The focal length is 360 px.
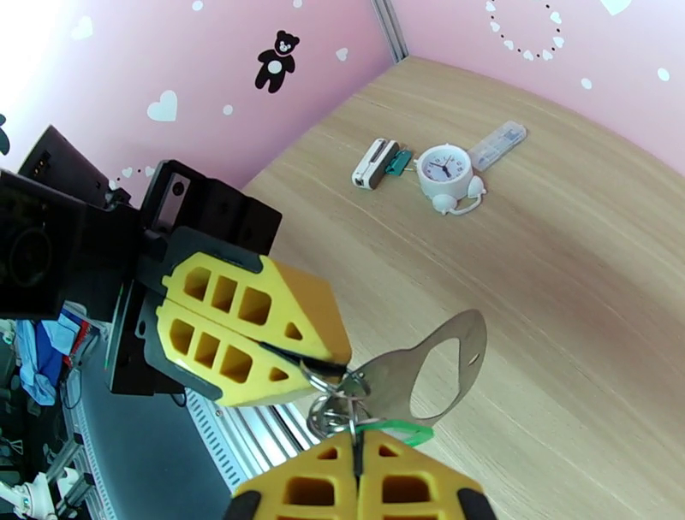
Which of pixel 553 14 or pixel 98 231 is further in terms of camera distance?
pixel 553 14

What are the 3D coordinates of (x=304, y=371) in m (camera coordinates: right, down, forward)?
(-0.015, 0.030, 0.102)

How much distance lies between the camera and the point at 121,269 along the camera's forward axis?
0.422 ft

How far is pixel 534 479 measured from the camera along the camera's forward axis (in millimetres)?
310

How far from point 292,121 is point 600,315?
0.744 meters

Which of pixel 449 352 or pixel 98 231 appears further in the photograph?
pixel 449 352

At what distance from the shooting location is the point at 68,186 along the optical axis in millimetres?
136

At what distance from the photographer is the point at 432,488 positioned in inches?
2.51

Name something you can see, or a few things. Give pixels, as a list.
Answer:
- green key [403,431]

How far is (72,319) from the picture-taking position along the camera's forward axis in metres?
0.696

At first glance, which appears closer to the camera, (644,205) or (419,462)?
(419,462)

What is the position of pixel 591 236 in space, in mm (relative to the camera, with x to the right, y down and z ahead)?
(329, -46, 420)

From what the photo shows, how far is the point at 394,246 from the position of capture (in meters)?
0.526

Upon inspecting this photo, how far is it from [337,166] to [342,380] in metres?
0.592

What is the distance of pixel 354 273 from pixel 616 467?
454 mm

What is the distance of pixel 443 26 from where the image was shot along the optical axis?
0.649 meters

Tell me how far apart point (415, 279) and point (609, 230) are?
0.299 m

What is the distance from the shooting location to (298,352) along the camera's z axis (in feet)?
0.339
